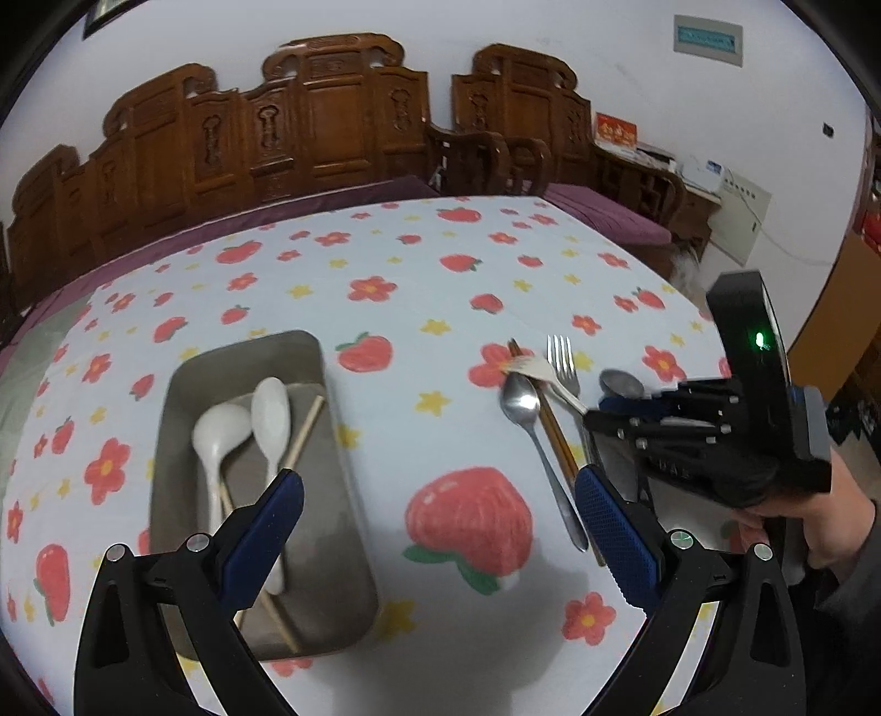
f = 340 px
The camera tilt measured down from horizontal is 43 deg.
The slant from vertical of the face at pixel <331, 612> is 88 deg.
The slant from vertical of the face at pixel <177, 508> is 1 deg.
